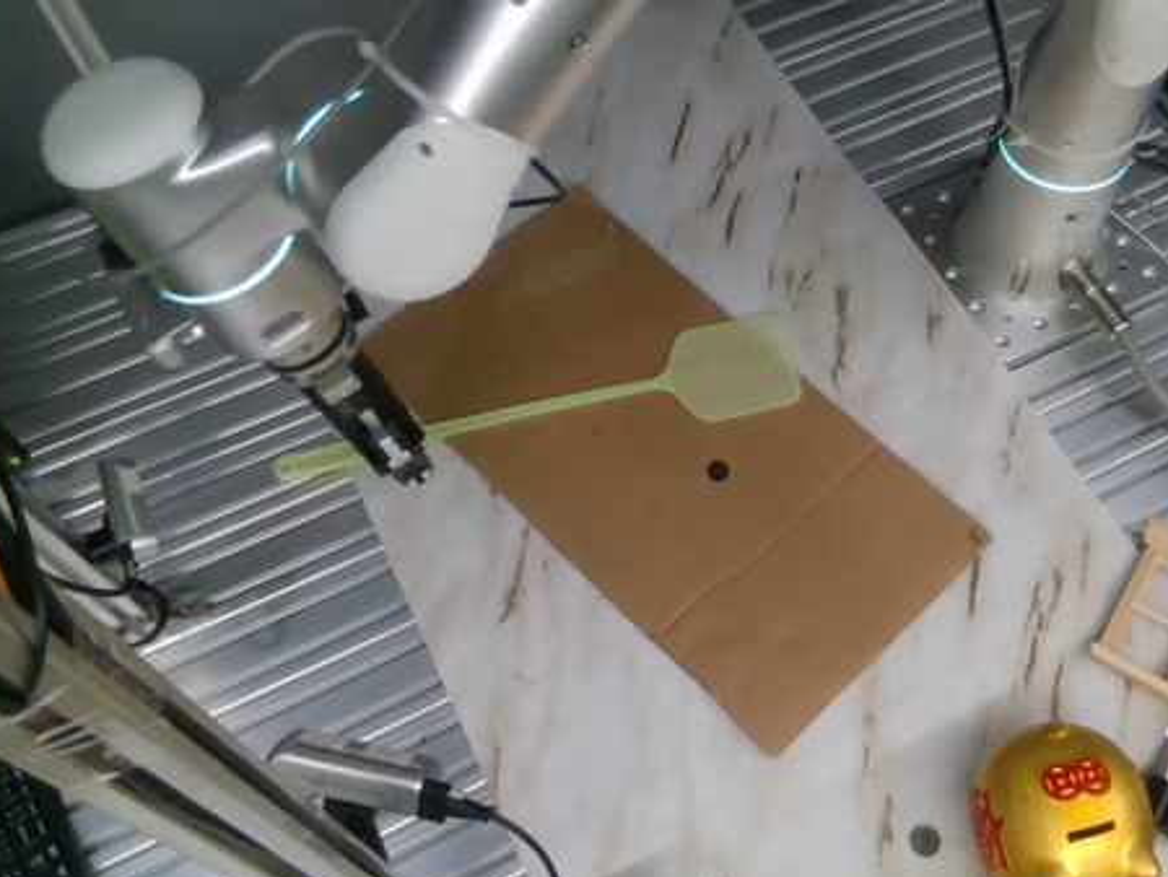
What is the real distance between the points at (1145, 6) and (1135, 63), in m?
0.067
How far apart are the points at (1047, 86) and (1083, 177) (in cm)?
10.1
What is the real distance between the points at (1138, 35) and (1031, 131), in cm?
14.4
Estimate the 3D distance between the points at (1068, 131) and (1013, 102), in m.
0.061
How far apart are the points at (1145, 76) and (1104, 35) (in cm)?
7.6
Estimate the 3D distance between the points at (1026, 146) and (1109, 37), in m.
0.154
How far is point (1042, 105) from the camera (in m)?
1.014
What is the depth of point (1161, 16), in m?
0.903
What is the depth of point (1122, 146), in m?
1.045
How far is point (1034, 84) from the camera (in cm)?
101.0
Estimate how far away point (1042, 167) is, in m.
1.063
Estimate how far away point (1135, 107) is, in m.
1.002
